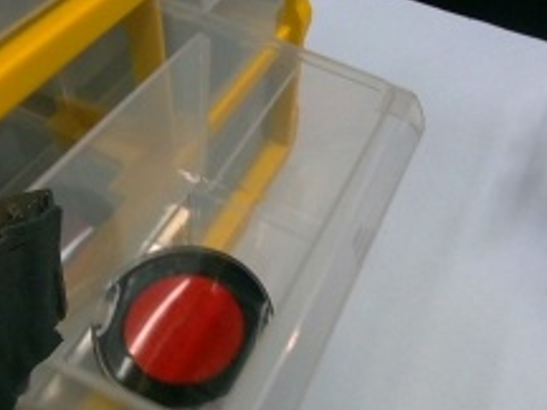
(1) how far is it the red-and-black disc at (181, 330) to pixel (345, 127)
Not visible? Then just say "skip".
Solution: 0.089 metres.
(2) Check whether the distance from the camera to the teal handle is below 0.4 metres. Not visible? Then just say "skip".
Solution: skip
